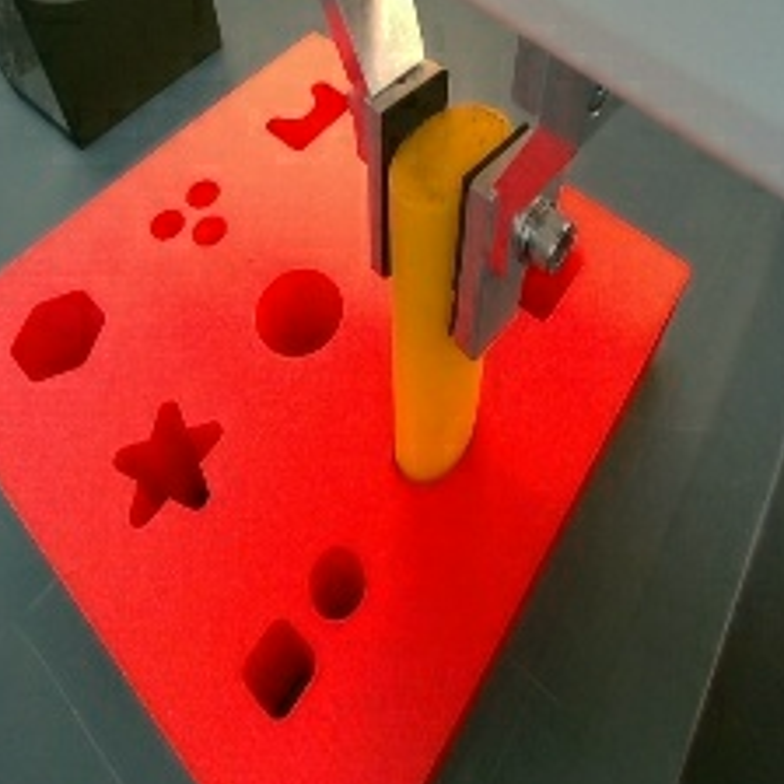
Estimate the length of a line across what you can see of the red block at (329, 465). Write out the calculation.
Physical size ≈ 23.2 cm
Edges: (5, 270), (530, 586)
Size in pixels = √((530 - 5)² + (586 - 270)²) = 613 px
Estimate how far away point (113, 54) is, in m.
0.340
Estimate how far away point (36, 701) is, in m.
0.202
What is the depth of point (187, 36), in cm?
37.6
